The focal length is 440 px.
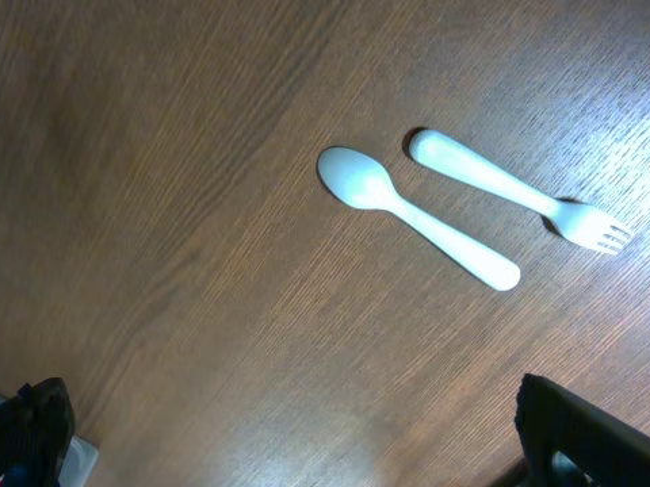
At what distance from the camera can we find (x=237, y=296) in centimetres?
32.7

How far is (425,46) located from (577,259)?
0.575ft

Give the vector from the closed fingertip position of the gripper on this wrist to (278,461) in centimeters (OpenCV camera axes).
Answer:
(-3.2, 15.8, 28.9)

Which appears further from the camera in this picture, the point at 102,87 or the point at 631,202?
the point at 631,202

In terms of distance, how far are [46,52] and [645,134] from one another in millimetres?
381

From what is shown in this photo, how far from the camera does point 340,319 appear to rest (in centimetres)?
33.3

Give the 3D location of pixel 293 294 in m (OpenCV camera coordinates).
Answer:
(-0.024, 0.038, 0.326)

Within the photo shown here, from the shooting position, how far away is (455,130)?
28.5cm

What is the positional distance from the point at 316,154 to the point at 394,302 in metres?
0.122

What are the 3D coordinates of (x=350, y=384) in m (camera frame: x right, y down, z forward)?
(0.019, 0.113, 0.353)

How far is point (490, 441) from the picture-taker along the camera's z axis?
0.370 meters

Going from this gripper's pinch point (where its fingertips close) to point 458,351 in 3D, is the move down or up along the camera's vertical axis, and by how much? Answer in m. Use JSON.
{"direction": "down", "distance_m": 0.046}

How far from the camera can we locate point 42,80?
27.5 cm

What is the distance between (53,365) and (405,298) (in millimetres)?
299

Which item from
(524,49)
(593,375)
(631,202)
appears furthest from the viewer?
(593,375)

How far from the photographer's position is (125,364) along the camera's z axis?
1.154ft

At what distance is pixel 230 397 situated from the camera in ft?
1.181

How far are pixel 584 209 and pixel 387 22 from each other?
170 mm

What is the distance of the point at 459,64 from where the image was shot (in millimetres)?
272

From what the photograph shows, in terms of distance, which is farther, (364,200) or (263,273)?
(263,273)

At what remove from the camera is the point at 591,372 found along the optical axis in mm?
345

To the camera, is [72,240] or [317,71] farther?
[72,240]

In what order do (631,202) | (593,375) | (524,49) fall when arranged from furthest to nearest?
(593,375) → (631,202) → (524,49)

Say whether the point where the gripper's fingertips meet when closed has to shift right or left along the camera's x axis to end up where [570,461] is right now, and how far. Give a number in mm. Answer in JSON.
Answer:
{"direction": "right", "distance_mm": 53}

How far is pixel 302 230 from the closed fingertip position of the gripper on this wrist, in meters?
0.219

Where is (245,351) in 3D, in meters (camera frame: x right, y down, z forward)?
(-0.063, 0.085, 0.344)

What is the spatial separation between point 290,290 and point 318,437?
5.50 inches
